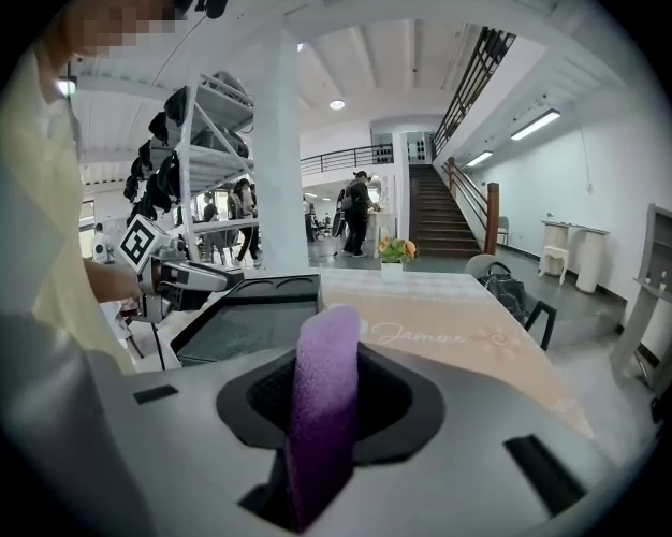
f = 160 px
(1) Compute the depth of pixel (x=286, y=315) in camera coordinates.
Solution: The depth is 0.26 metres.
(2) Camera-to-pixel (x=395, y=126) range?
Solution: 4.28 metres.
(3) Depth-wise, pixel (x=259, y=187) or pixel (x=431, y=257): which comes first?
Solution: The closer one is pixel (x=259, y=187).
